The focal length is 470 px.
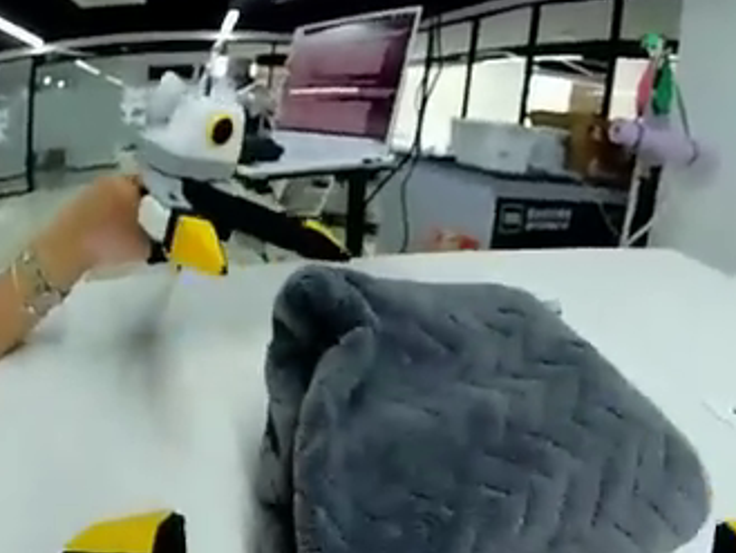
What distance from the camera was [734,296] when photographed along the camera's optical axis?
2.093ft

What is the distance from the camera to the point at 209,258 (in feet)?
0.88

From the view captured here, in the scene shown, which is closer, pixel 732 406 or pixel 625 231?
pixel 732 406

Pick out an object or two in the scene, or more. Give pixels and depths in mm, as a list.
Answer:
- screen [350,83]: 770 mm
- towel [457,435]: 184 mm

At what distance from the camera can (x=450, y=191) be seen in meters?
2.45

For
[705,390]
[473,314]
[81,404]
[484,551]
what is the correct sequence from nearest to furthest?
1. [484,551]
2. [473,314]
3. [81,404]
4. [705,390]

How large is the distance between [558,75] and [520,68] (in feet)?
1.84

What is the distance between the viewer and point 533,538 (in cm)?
14.7

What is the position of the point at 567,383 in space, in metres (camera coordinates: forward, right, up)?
(0.209, 0.095, -0.051)

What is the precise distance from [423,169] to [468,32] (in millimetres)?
3360

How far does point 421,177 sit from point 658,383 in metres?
2.42

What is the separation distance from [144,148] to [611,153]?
275.8cm

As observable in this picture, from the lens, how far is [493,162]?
7.365 feet

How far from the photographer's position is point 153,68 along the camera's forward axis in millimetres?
5919

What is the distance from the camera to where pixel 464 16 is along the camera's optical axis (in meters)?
4.96

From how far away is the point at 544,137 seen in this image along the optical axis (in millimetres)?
2450

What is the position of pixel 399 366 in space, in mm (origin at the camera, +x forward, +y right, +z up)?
(218, 14, -42)
